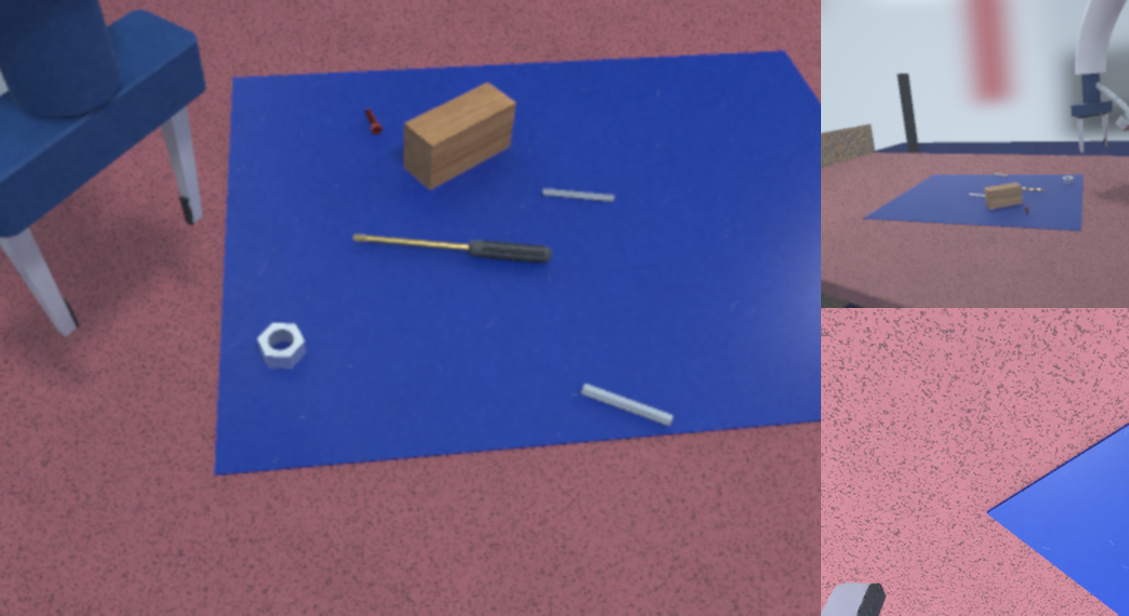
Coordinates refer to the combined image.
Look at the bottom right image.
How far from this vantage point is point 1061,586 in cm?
25.7

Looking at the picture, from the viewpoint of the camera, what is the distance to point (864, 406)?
7.91 inches

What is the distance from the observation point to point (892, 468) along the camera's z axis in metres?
0.220

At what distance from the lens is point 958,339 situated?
175 mm

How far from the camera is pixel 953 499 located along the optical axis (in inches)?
8.92

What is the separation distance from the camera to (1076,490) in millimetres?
209

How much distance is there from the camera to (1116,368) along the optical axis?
0.169 metres

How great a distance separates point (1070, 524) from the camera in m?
0.223
